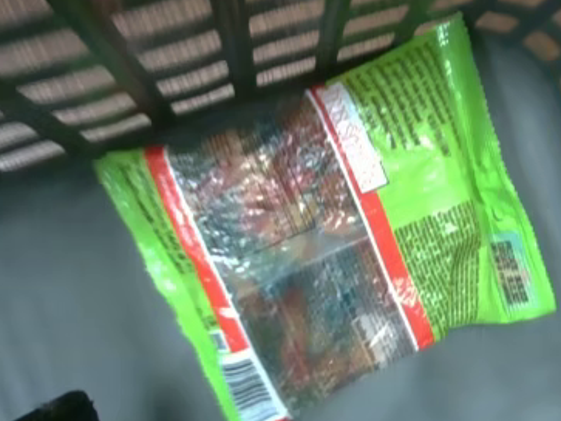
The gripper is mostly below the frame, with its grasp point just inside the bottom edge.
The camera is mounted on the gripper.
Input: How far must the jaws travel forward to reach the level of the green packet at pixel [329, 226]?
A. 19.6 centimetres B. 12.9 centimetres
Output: B
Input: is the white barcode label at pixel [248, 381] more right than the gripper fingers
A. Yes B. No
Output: B
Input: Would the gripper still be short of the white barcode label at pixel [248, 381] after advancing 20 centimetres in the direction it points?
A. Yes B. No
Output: B
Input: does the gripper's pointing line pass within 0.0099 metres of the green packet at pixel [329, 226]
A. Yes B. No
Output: B
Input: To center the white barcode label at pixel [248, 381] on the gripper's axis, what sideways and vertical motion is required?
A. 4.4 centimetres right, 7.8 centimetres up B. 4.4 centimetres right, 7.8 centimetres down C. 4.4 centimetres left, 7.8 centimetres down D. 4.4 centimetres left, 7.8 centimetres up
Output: C
